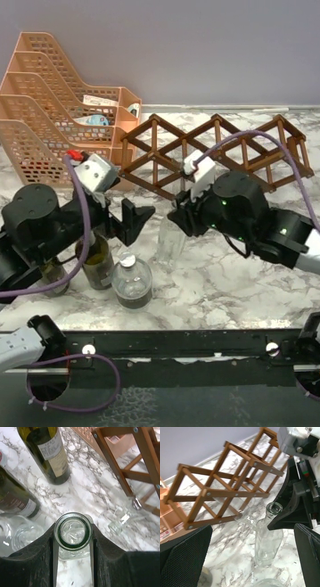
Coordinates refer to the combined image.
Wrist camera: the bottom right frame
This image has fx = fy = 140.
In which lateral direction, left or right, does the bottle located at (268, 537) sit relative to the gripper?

right

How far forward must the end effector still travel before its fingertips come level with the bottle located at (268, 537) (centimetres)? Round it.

7 centimetres

